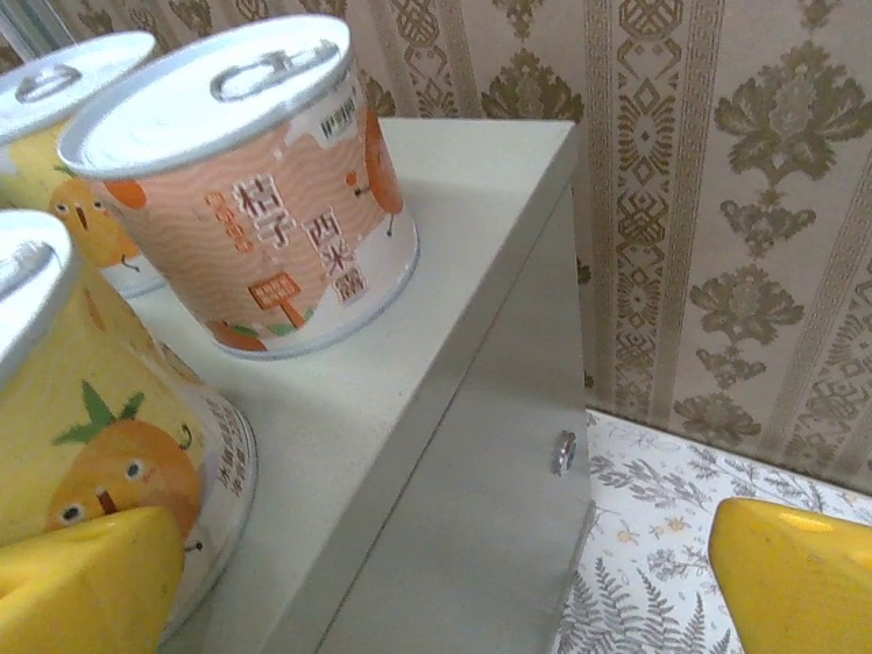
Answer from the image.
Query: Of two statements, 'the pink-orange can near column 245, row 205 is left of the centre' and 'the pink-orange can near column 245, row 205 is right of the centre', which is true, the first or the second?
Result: the first
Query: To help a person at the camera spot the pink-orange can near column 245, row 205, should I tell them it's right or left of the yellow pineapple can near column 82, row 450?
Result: right
